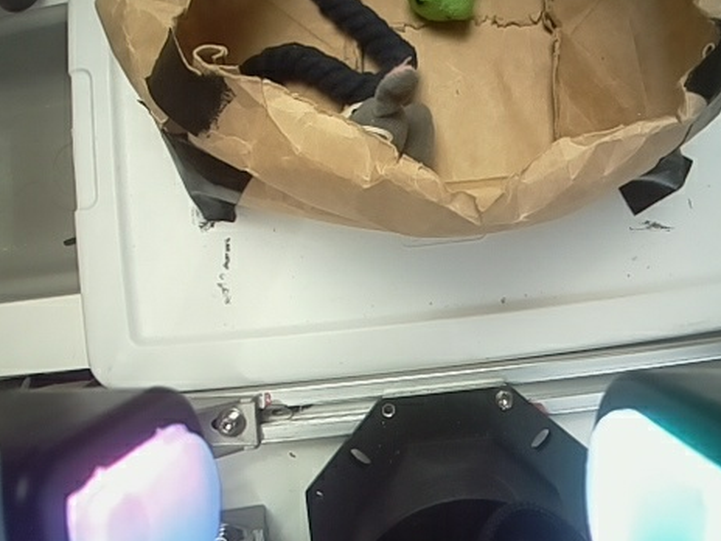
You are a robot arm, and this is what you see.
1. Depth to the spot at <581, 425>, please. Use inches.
Roughly 10.9 inches.
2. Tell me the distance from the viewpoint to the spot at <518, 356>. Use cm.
Around 27.9 centimeters.
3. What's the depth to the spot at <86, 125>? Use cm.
About 29.3 centimeters.
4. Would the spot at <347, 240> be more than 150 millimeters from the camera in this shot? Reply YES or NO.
YES.
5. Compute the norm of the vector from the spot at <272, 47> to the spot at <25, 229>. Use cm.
Just about 22.8 centimeters.
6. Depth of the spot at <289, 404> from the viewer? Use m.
Its depth is about 0.286 meters.
